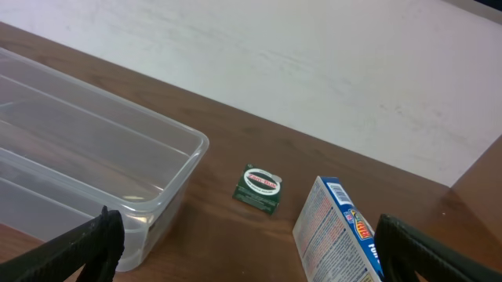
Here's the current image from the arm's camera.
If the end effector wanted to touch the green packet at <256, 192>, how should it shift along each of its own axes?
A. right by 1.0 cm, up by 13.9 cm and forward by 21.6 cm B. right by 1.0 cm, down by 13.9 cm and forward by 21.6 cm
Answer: B
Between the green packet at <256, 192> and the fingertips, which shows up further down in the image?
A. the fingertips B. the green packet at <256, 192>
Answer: A
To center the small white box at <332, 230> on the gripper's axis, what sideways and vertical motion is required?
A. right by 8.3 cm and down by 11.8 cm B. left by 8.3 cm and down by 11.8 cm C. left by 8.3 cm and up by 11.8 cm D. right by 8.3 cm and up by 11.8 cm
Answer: A
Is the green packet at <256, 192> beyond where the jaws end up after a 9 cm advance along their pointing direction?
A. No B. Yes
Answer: B
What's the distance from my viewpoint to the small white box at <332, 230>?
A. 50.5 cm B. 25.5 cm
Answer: B
